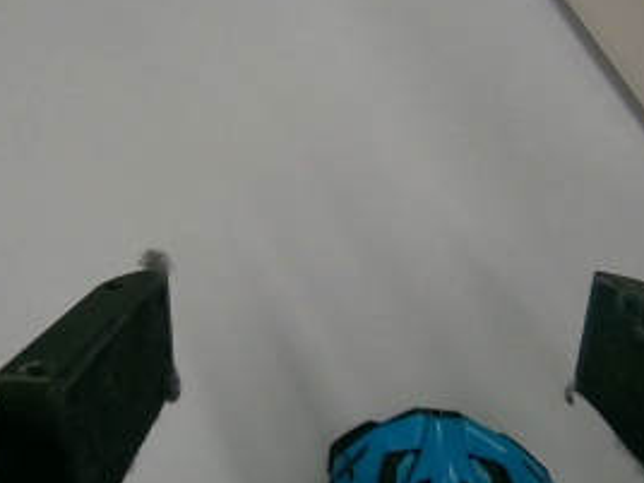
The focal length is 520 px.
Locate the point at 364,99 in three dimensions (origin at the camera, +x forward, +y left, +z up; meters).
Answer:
(0.237, -0.019, 0.064)

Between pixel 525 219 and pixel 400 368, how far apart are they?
0.080m

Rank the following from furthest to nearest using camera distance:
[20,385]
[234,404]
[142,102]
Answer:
1. [142,102]
2. [234,404]
3. [20,385]

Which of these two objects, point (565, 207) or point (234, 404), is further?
point (565, 207)

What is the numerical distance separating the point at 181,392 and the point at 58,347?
0.387ft

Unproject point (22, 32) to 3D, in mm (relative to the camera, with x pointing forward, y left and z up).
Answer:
(259, 147, 103)

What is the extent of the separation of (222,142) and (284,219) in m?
0.047

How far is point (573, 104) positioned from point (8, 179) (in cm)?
24.7

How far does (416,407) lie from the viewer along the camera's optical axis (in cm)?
16.7

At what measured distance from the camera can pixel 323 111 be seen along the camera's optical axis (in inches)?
9.22

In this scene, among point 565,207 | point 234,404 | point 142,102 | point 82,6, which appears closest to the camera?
point 234,404

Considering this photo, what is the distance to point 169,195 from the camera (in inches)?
8.49

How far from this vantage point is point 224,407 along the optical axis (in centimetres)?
17.7

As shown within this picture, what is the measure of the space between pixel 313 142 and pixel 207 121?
0.158ft

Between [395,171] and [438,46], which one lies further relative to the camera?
[438,46]

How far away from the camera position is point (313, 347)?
0.611ft

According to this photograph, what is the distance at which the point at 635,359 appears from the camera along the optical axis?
3.25 inches

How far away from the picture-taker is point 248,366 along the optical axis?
0.603ft

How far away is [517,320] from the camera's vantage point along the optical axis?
0.620ft

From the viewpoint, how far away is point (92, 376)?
0.069 m

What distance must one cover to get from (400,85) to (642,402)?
7.36 inches

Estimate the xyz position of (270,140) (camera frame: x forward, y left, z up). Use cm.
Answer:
(22.7, 2.2, 4.4)

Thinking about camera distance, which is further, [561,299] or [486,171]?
[486,171]
